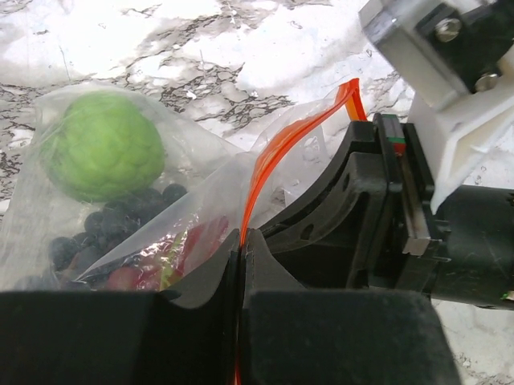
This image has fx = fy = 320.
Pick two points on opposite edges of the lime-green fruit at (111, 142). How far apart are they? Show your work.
Actual size ≈ 7.7 cm
Edge pixels: (63, 191), (140, 114)
Size in pixels = √((140 - 63)² + (191 - 114)²) = 109 px
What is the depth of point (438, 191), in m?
0.111
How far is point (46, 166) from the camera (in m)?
0.222
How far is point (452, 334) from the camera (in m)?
0.276
